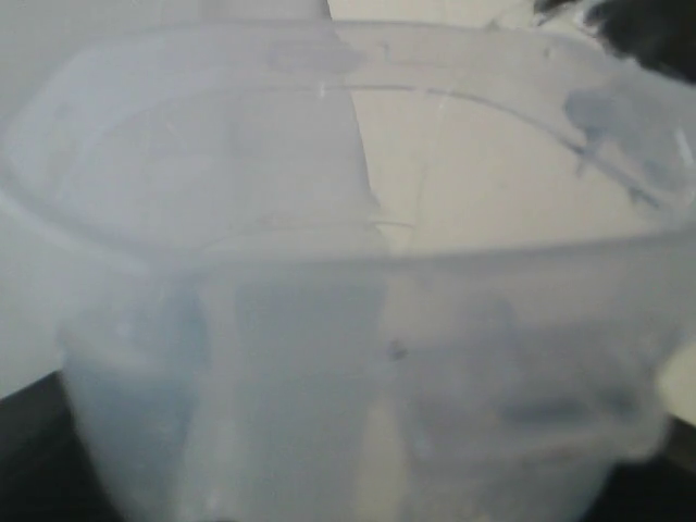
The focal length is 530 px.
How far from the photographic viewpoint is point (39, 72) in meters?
0.419

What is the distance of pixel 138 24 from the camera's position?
45.7 cm

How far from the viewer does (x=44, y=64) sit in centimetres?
42.3

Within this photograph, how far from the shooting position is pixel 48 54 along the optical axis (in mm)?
428
